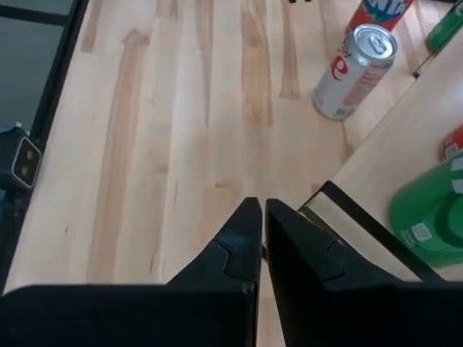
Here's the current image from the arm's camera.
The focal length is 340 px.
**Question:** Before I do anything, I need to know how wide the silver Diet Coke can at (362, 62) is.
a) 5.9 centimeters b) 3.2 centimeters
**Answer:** a

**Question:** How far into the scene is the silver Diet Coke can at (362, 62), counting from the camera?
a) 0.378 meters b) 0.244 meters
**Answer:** a

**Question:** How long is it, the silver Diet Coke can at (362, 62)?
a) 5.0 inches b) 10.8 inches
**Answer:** a

